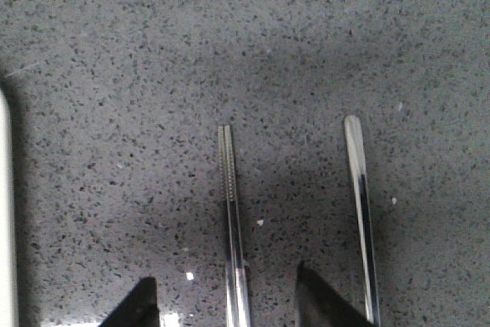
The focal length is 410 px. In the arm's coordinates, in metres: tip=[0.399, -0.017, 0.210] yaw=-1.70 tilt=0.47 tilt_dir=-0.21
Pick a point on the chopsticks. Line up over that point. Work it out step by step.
Chopsticks: at (236, 276)
Where the gripper would land: (222, 272)
Error right in the picture ≈ 0.007 m
Error up in the picture ≈ -0.001 m
Picture right, in the arm's axes = (cos(yaw), sin(yaw)) = (cos(-1.70), sin(-1.70)) = (-0.129, -0.992)
Picture up, in the arm's axes = (-sin(yaw), cos(yaw)) = (0.992, -0.129)
Move = error right × picture right + error up × picture up = 0.007 × (-0.129, -0.992) + (-0.001) × (0.992, -0.129) = (-0.002, -0.007) m
New position = tip + move = (0.399, -0.017) + (-0.002, -0.007) = (0.397, -0.024) m
Distance to move = √((-0.002)² + (-0.007)²) = 0.007 m
Lined up before the move (within 0.02 m)? 0.007 < 0.02, so yes
